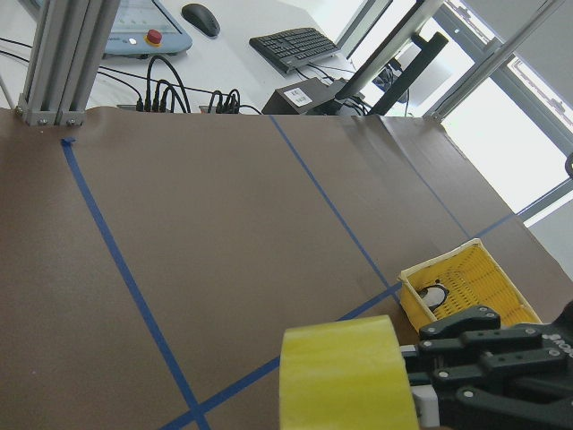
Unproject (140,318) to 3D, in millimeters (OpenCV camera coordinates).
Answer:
(-150, 104, 426)

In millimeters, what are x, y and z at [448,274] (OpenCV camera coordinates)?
(310, 110, 793)

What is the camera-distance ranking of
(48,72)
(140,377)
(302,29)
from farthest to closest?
(302,29), (48,72), (140,377)

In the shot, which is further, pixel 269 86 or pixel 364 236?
pixel 269 86

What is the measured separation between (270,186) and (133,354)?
1.155ft

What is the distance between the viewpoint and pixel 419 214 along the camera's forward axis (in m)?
0.917

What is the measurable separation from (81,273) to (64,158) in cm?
15.3

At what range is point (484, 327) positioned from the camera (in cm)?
26.9

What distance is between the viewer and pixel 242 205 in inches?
24.09

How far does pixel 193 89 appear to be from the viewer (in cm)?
81.8

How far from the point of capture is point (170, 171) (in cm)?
57.2

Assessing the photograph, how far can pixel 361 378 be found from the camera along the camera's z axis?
0.587 feet

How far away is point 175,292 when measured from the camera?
467mm

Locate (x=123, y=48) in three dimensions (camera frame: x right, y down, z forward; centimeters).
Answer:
(-31.5, -32.3, 79.9)

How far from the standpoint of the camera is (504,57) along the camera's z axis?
51.50 inches

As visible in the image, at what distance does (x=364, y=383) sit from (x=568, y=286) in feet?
4.149

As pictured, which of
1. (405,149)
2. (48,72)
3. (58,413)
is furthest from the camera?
(405,149)

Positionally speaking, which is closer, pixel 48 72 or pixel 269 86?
pixel 48 72

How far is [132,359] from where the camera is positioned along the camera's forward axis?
398 millimetres

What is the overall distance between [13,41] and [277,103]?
0.516m

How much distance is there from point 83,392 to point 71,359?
3.2cm

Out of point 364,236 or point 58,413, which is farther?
point 364,236

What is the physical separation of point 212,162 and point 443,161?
80.3cm
